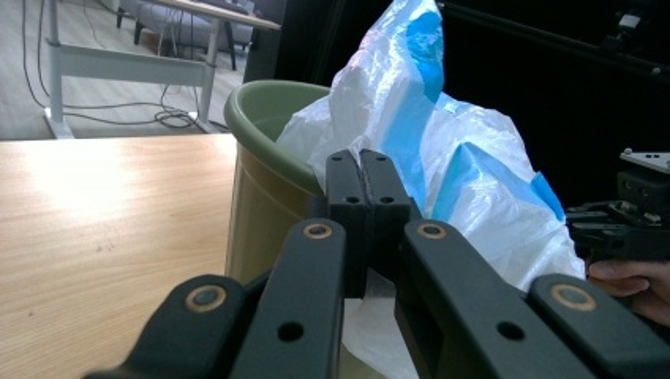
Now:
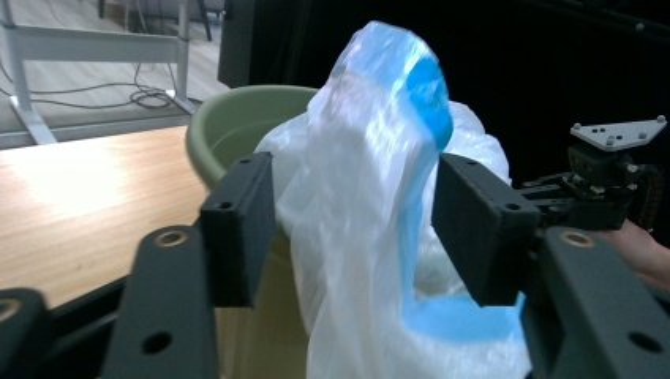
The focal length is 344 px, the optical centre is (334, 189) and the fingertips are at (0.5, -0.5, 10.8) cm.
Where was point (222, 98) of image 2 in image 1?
[256, 86]
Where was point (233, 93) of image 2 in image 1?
[267, 84]
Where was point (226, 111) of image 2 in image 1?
[259, 99]
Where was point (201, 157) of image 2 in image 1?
[243, 123]
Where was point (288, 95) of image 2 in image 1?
[313, 95]
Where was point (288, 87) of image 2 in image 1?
[315, 86]
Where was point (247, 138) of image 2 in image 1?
[276, 129]
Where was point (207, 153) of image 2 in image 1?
[249, 123]
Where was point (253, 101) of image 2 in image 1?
[284, 95]
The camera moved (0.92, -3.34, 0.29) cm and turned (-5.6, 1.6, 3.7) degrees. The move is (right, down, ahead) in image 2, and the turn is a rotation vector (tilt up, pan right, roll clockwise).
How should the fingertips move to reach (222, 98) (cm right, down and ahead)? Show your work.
Same point in image 1: (256, 86)
Lens distortion: small
Corrected for the turn = (256, 86) rotated by (5.6, -1.6, -3.7) degrees = (235, 53)
Disparity in y = 53 − 98 = -45 px
Pixels from centre = 53 − 189 = -136 px
Depth = (focal length × move down − pixels from centre × move ahead) / disparity = (344 × (-3.34) − (-136) × 0.29) / (-45) = (-1148.96 − (-39.44)) / (-45) = -1109.52 / (-45) = 24.7 cm
Right of the camera = (x − centre x) × depth / focal length = (222 − 334) × 24.7 / 344 = -8.0 cm
Down from the camera = (y − centre y) × depth / focal length = (98 − 189) × 24.7 / 344 = -6.5 cm
From the fingertips = (right, down, depth) − fingertips = (-8.0, -6.5, 24.7) − (0.5, -0.5, 10.8) = (-8.5, -6.0, 13.9) cm
Between the fingers? no
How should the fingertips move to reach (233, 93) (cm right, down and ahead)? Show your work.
Same point in image 1: (267, 84)
Lens distortion: small
Corrected for the turn = (267, 84) rotated by (5.6, -1.6, -3.7) degrees = (246, 50)
Disparity in y = 50 − 93 = -43 px
Pixels from centre = 50 − 189 = -139 px
Depth = (focal length × move down − pixels from centre × move ahead) / disparity = (344 × (-3.34) − (-139) × 0.29) / (-43) = (-1148.96 − (-40.31)) / (-43) = -1108.65 / (-43) = 25.8 cm
Right of the camera = (x − centre x) × depth / focal length = (233 − 334) × 25.8 / 344 = -7.6 cm
Down from the camera = (y − centre y) × depth / focal length = (93 − 189) × 25.8 / 344 = -7.2 cm
From the fingertips = (right, down, depth) − fingertips = (-7.6, -7.2, 25.8) − (0.5, -0.5, 10.8) = (-8.1, -6.7, 15.0) cm
Between the fingers? no
